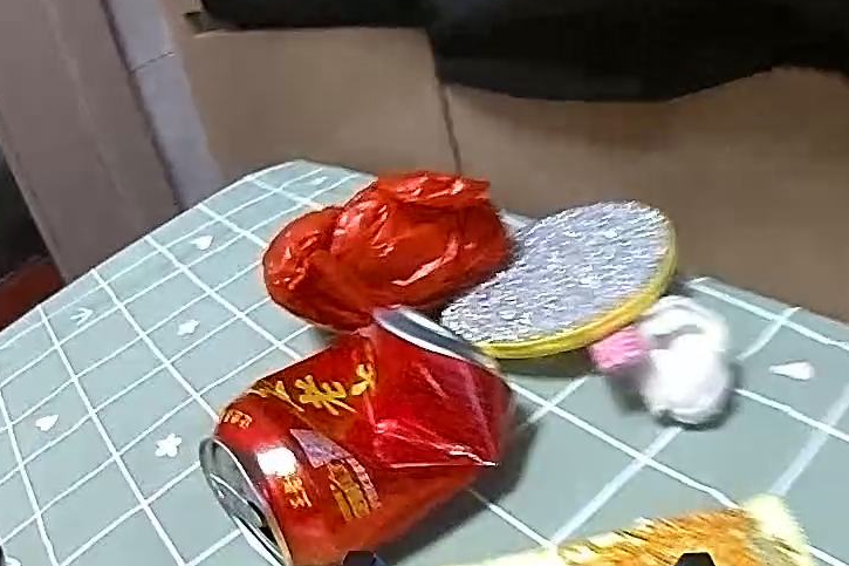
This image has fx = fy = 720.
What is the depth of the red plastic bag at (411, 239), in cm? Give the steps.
True size ≈ 10.5 cm
Edge pixels: (270, 294), (494, 208)
Size in the image = sqrt((494 - 270)^2 + (294 - 208)^2) = 240 px
Distance = focal length * true size / size in the image = 720 * 10.5 / 240 = 31.5 cm
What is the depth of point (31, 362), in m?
0.376
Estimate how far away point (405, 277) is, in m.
0.303
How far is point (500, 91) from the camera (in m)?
0.370
